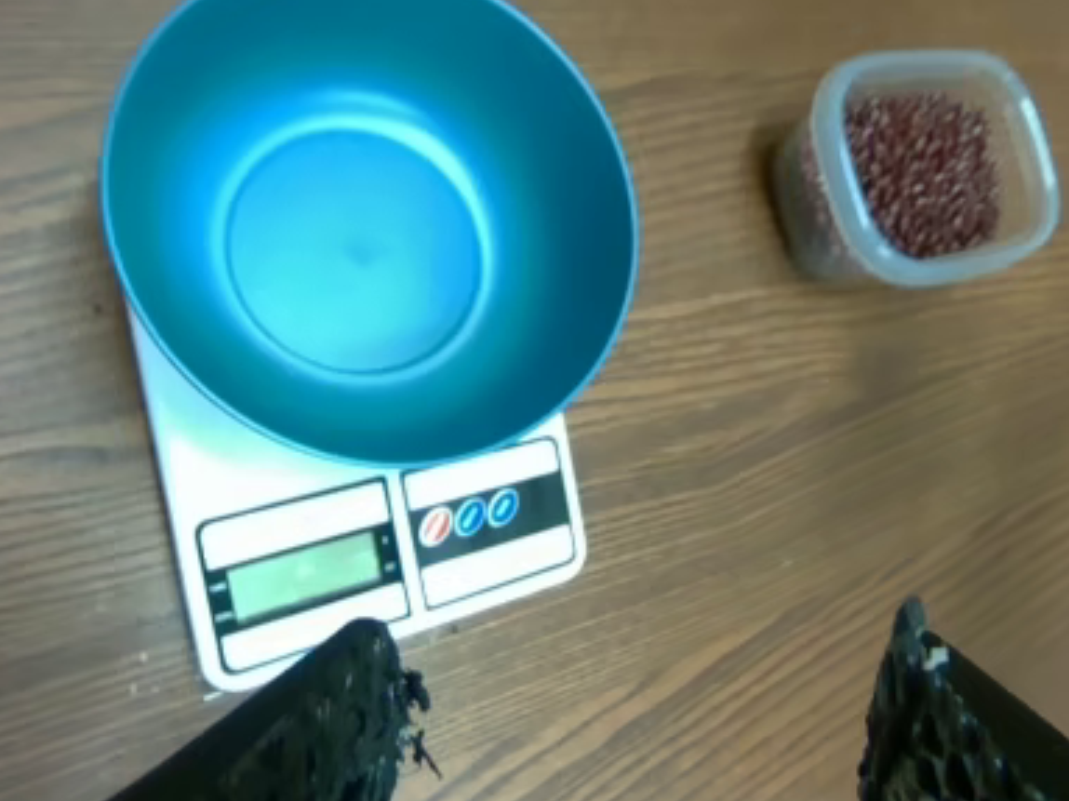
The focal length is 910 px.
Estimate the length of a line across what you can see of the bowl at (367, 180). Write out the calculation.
Real size ≈ 16.4 cm
Edges: (173, 13), (564, 404)
Size in pixels = √((564 - 173)² + (404 - 13)²) = 553 px
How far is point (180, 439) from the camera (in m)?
0.311
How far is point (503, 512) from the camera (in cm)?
36.9
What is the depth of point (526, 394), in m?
0.316
